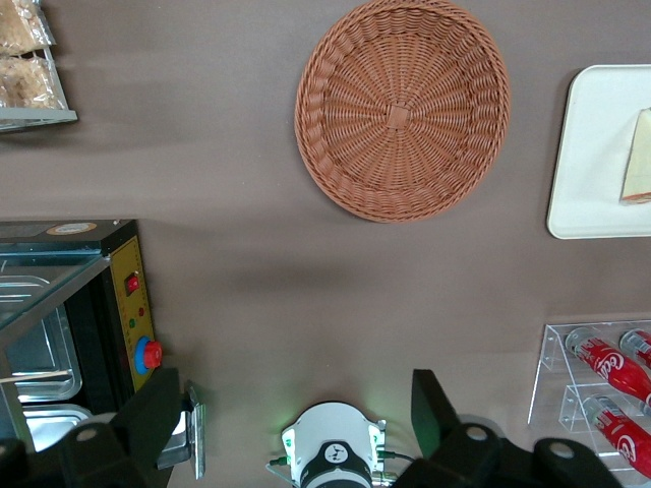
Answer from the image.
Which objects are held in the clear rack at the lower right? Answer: Bottles
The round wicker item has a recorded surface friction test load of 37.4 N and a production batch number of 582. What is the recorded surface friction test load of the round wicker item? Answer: 37.4 N
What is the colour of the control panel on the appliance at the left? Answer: Yellow
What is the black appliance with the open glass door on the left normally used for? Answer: Baking or heating food
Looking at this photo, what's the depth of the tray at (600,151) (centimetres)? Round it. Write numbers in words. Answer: sixty-two centimetres
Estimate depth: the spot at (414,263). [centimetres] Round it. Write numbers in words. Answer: sixty-six centimetres
